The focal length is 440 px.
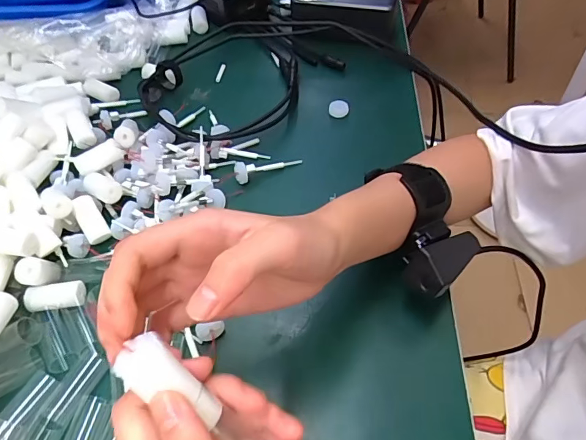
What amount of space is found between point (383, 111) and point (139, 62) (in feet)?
0.998

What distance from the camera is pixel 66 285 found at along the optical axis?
0.348m

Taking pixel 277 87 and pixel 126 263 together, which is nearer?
pixel 126 263

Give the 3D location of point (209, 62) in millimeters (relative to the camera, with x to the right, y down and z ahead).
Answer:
(-103, -194, 537)

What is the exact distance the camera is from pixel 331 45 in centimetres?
53.5

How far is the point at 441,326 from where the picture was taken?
325 mm

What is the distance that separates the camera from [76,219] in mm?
382

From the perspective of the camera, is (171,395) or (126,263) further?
(126,263)

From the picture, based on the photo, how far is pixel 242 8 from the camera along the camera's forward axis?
57.6cm

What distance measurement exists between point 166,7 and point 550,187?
52.6cm

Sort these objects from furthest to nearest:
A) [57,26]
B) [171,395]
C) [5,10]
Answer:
[5,10], [57,26], [171,395]

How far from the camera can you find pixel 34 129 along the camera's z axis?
0.412 m

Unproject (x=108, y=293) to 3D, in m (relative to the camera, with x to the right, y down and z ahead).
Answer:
(-0.080, 0.032, 0.188)

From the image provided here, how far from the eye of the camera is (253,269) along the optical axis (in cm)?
18.9

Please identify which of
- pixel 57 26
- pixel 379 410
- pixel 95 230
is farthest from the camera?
pixel 57 26

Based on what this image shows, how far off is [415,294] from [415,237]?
0.045 metres

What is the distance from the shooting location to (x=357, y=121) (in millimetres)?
482

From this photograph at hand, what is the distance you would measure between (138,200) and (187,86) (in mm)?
175

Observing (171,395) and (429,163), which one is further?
(429,163)

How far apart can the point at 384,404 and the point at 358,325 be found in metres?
0.060

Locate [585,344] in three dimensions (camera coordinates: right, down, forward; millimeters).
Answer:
(300, 128, 448)

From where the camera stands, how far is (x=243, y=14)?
578mm

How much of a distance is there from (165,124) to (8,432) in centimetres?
29.1
